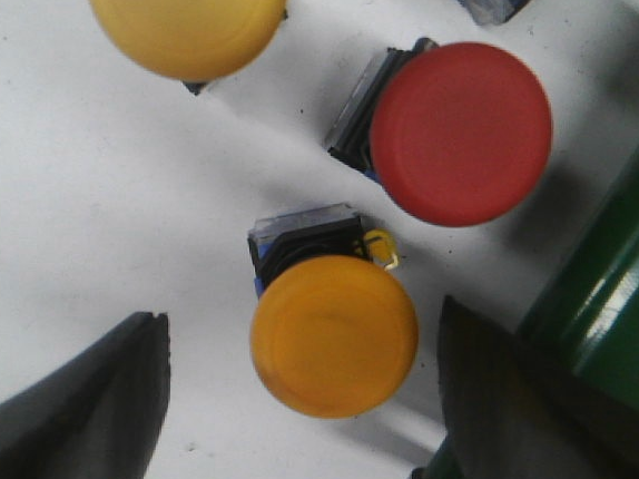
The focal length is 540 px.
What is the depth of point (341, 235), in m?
0.16
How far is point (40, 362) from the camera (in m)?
0.20
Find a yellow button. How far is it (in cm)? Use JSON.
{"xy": [334, 334], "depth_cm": 12.1}
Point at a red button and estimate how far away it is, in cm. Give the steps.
Pixel: (459, 132)
Edge pixels: (461, 42), (461, 226)
Size in the image = 226 - 42 = 184 px
True size ≈ 3.8 cm
Depth = focal length · true size / size in the image = 540 · 3.8 / 184 = 11.2 cm
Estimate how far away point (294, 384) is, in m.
0.12
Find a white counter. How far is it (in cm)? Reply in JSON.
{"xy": [60, 202], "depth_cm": 18.3}
